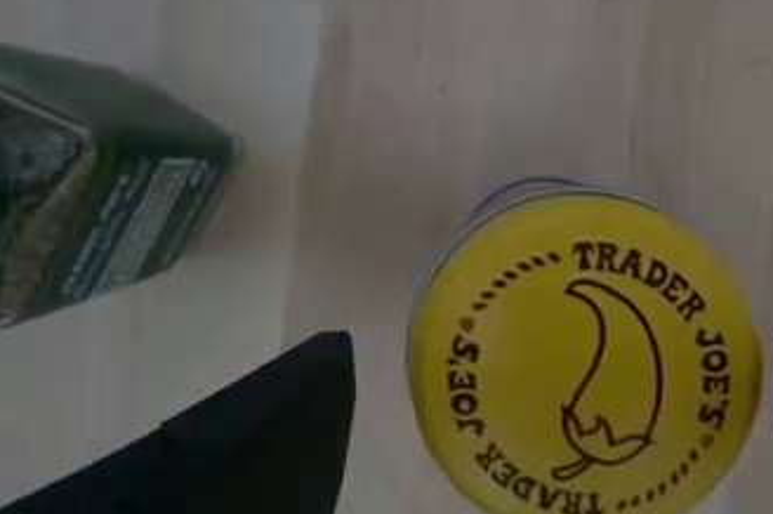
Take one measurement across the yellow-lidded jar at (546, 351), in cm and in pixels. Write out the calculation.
Physical span ≈ 4.8 cm
Edges: (422, 297), (746, 439)
Span in the image = √((746 − 422)² + (439 − 297)²) = 354 px
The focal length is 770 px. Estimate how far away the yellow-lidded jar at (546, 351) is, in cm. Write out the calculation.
Distance from the camera = focal length × physical span / span in the image = 770 × 4.8 / 354 = 10.4 cm
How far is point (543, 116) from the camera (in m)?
0.206
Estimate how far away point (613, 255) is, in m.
0.101
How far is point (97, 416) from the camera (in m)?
0.217
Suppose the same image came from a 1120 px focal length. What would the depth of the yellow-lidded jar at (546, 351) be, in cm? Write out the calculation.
Distance from the camera = focal length × physical span / span in the image = 1120 × 4.8 / 354 = 15.2 cm
